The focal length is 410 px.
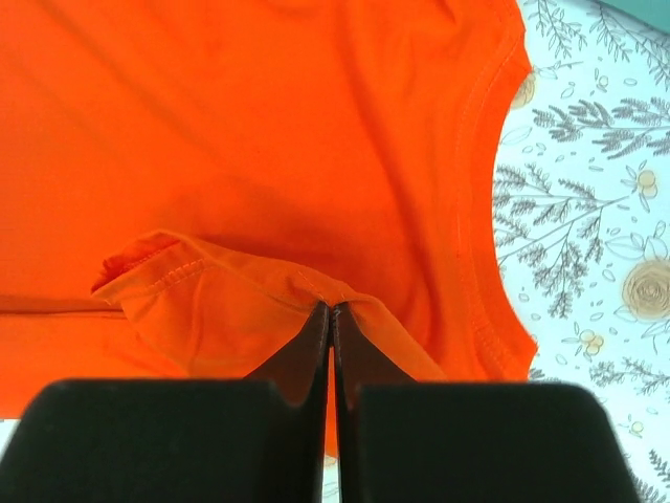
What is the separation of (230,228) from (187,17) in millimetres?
132

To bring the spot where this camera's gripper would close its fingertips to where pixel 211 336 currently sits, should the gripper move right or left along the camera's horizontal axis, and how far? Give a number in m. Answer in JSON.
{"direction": "left", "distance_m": 0.072}

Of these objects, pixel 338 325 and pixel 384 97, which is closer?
pixel 338 325

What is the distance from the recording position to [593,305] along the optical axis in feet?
0.870

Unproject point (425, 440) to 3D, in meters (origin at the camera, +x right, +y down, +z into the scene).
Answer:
(0.007, 0.014, 0.031)

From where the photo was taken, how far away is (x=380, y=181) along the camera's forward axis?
0.254 m

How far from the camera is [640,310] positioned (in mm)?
265

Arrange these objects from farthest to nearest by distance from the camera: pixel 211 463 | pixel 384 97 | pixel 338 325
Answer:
pixel 384 97 > pixel 338 325 > pixel 211 463

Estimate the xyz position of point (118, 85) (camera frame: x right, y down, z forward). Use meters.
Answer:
(-0.135, -0.107, 0.254)

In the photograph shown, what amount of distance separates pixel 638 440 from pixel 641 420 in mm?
14

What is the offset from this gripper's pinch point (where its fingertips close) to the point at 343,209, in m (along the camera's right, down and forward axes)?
(0.007, -0.048, 0.108)

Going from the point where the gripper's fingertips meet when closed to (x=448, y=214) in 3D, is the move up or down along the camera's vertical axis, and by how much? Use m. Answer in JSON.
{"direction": "up", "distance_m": 0.045}

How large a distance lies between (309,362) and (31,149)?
0.883ft

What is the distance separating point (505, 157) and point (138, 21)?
0.795 ft

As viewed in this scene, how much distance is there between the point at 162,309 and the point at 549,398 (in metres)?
0.249

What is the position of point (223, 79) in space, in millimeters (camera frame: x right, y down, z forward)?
(-69, -110, 253)

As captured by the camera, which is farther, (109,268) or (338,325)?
(109,268)

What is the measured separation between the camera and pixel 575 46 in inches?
9.90

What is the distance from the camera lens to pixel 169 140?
0.842ft

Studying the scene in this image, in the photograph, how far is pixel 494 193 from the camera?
0.852 ft

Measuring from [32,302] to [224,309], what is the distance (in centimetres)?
13.4

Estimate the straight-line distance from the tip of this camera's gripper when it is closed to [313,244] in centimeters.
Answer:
11.5

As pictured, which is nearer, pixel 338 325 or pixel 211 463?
pixel 211 463

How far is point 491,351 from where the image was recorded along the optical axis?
0.257 metres

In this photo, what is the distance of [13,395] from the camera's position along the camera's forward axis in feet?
0.886

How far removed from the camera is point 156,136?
25.7 centimetres

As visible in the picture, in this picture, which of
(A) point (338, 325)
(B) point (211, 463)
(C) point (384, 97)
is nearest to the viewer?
(B) point (211, 463)
